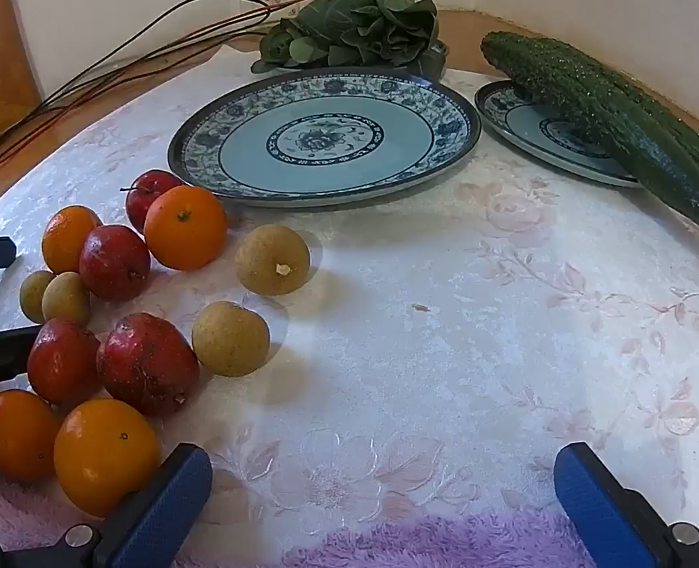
**Tell me which of pixel (512, 506) and the long green cucumber at (637, 142) sits nearer to the lens.**
The closer one is pixel (512, 506).

**Could you figure out which of pixel (108, 217) and pixel (489, 96) is farther away?**
It would be pixel (489, 96).

**Need to know the nearer one: the smaller patterned plate at (524, 131) or pixel (442, 379).**
Pixel (442, 379), I think.

**What's the z-distance of the large blue-and-white patterned ceramic plate at (444, 115) from the camera in meters?**
0.234m, roughly.

**Can you tell me which is farther away, pixel (214, 476) or pixel (78, 267)?**
Pixel (78, 267) lies farther out.

**Looking at this photo, what's the depth of pixel (654, 131) in meters?**
Roughly 0.154m.

